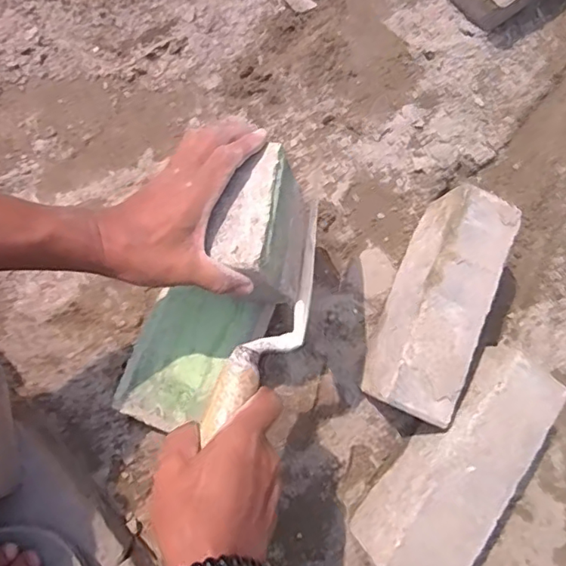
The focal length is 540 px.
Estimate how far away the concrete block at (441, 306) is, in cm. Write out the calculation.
Endpoints: (482, 189), (399, 409)
True size ≈ 23.2 cm
Size in pixels = √((482 − 399)² + (409 − 189)²) = 235 px
Distance = focal length × true size / size in pixels = 540 × 23.2 / 235 = 53.3 cm
